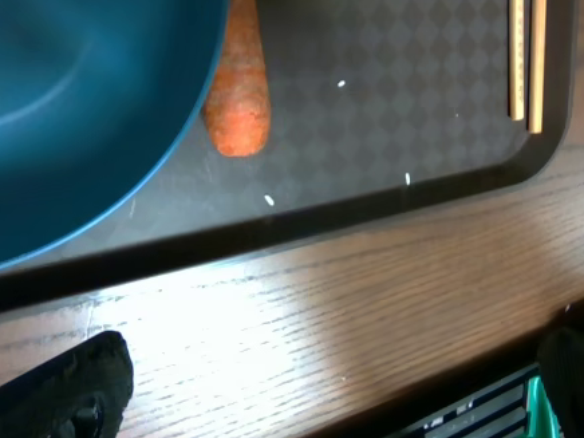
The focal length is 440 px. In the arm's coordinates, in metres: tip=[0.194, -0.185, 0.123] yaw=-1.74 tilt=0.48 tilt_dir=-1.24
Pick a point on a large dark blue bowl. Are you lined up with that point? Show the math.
Large dark blue bowl: pixel (59, 46)
Where the gripper would land: (218, 211)
Error right in the image ~ -0.058 m
Error up in the image ~ 0.073 m
Image right, in the arm's axes = (cos(yaw), sin(yaw)) = (cos(-1.74), sin(-1.74)) = (-0.168, -0.986)
Image up, in the arm's axes = (-sin(yaw), cos(yaw)) = (0.986, -0.168)
Move = error right * image right + error up * image up = -0.058 * (-0.168, -0.986) + 0.073 * (0.986, -0.168) = (0.082, 0.045) m
Target = tip + move = (0.194, -0.185) + (0.082, 0.045) = (0.276, -0.140) m
Distance to move = sqrt(0.082**2 + 0.045**2) = 0.094 m
Lined up (within 0.02 m)? 0.094 >= 0.02, so no
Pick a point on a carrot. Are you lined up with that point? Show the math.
Carrot: pixel (239, 98)
Where the gripper would land: (218, 211)
Error right in the image ~ 0.006 m
Error up in the image ~ 0.054 m
Image right, in the arm's axes = (cos(yaw), sin(yaw)) = (cos(-1.74), sin(-1.74)) = (-0.168, -0.986)
Image up, in the arm's axes = (-sin(yaw), cos(yaw)) = (0.986, -0.168)
Move = error right * image right + error up * image up = 0.006 * (-0.168, -0.986) + 0.054 * (0.986, -0.168) = (0.052, -0.015) m
Target = tip + move = (0.194, -0.185) + (0.052, -0.015) = (0.246, -0.200) m
Distance to move = sqrt(0.052**2 + (-0.015)**2) = 0.054 m
Lined up (within 0.02 m)? 0.054 >= 0.02, so no
